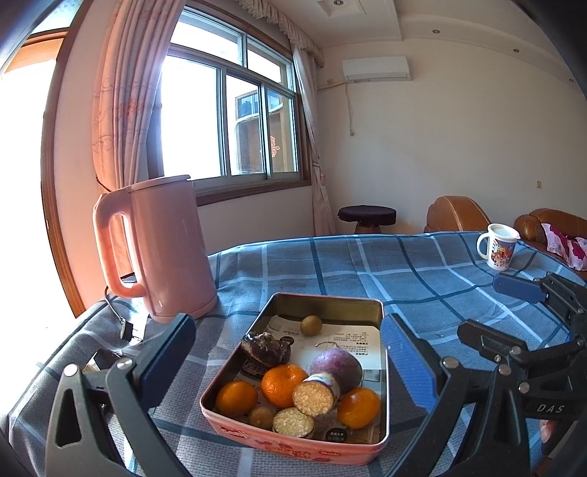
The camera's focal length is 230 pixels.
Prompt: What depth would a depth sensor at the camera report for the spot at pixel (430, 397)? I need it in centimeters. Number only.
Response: 5.5

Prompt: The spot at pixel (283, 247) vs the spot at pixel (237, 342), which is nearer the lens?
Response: spot at pixel (237, 342)

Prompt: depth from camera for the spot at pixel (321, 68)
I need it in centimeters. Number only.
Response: 209.0

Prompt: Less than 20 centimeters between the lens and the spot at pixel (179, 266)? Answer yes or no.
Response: no

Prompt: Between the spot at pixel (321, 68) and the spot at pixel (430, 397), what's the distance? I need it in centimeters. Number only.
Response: 312.5

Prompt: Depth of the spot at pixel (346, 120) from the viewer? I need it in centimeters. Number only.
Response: 224.4

